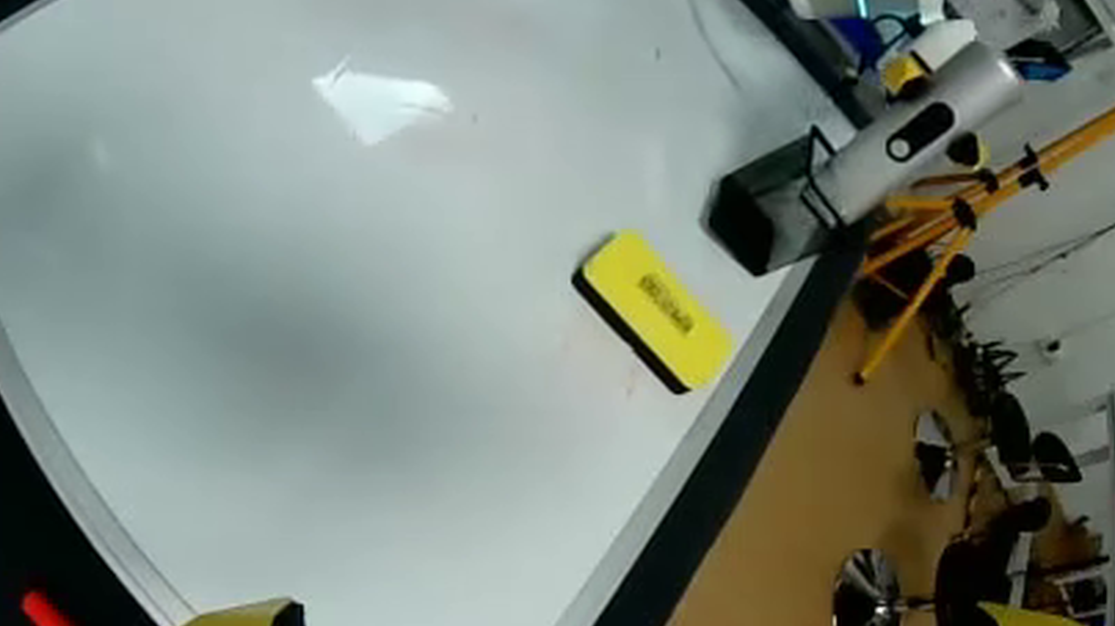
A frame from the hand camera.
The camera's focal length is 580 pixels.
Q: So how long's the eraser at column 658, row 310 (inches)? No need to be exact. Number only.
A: 4
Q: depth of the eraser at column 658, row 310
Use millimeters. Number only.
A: 370
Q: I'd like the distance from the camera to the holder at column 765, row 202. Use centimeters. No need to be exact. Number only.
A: 43
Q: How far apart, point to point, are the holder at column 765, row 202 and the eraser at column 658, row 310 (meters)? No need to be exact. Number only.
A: 0.14
